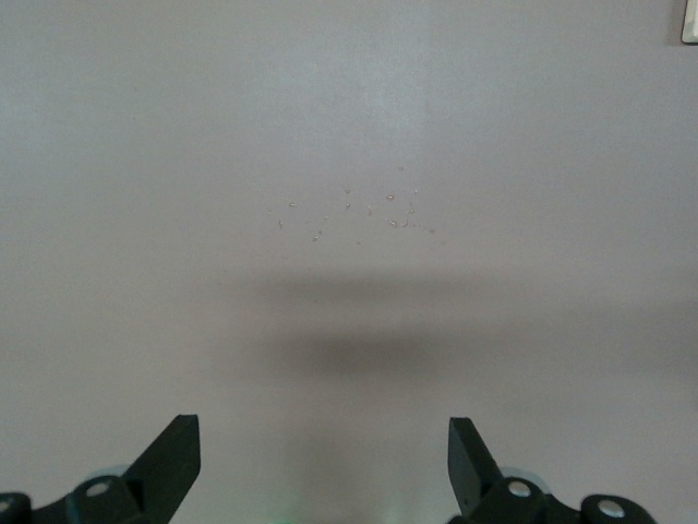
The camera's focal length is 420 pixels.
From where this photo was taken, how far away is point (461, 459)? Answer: approximately 0.132 meters
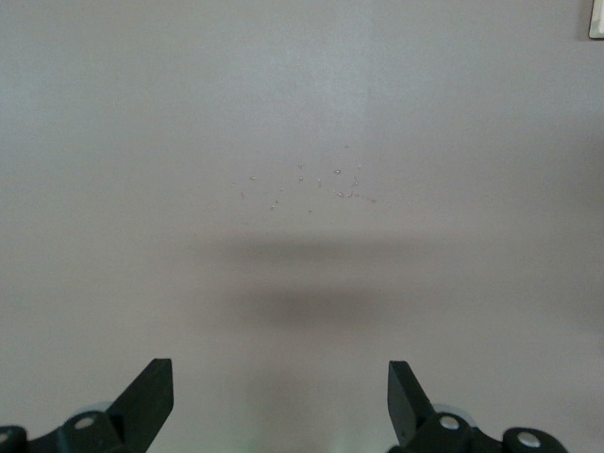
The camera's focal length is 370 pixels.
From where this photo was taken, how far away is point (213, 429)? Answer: approximately 0.560 meters
